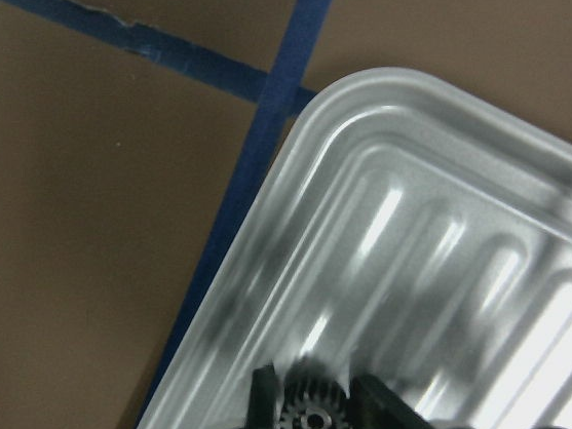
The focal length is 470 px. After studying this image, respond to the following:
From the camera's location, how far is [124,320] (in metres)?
0.160

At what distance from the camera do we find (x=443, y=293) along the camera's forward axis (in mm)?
139

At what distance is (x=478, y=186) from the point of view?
0.135 metres

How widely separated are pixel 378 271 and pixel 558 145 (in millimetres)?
59

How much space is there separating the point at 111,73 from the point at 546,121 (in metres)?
0.132

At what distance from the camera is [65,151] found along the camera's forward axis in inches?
6.26

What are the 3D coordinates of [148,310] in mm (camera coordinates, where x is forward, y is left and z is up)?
(158, 46, -32)

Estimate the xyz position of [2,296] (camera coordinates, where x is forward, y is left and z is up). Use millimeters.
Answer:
(168, 101, -29)

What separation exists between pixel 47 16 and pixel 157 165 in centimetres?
6.1

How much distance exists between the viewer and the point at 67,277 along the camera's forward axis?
0.534ft

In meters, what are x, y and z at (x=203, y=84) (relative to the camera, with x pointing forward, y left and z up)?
(0.149, 0.026, 0.040)

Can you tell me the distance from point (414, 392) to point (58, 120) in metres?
0.144

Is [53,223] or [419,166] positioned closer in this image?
[419,166]

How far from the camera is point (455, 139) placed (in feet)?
0.436

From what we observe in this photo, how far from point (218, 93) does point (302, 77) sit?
0.087ft

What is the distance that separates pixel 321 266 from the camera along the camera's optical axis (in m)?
0.145

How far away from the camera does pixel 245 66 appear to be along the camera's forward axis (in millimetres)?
146

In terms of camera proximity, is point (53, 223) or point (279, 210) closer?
point (279, 210)

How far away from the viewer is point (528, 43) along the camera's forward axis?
13.1cm

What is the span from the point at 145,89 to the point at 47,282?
0.075 meters

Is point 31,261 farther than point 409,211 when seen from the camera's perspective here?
Yes
